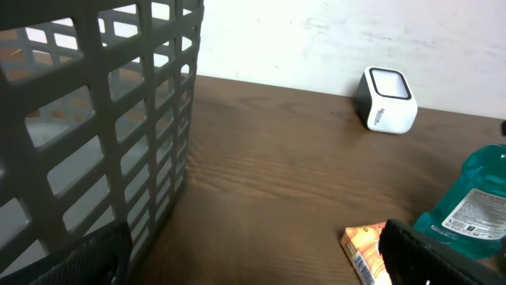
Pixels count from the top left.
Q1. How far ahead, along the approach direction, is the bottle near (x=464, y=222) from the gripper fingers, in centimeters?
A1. 12.2

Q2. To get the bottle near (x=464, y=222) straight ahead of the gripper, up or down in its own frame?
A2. down

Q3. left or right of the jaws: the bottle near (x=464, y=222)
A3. right

